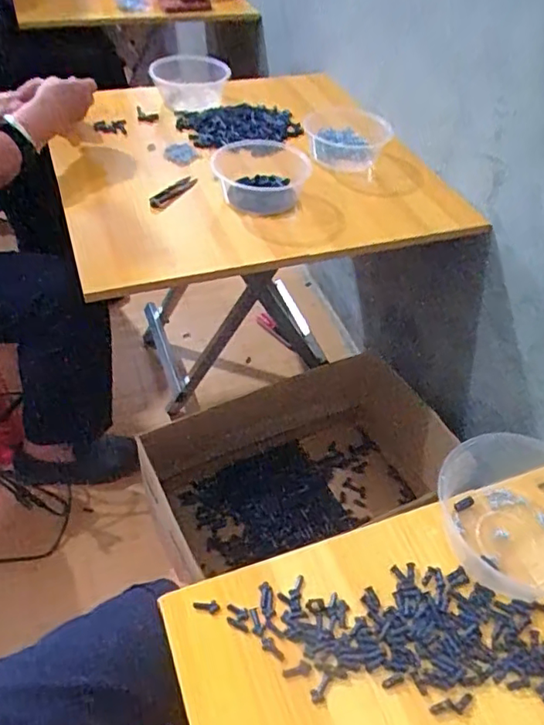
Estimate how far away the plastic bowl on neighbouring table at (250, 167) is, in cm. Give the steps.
Edge pixels: (212, 171), (311, 171)
Real size ~ 15.4 cm
Size in the image = 311 - 212 = 99 px
Focal length ~ 570 px
Distance from the camera = focal length * real size / size in the image = 570 * 15.4 / 99 = 88.7 cm
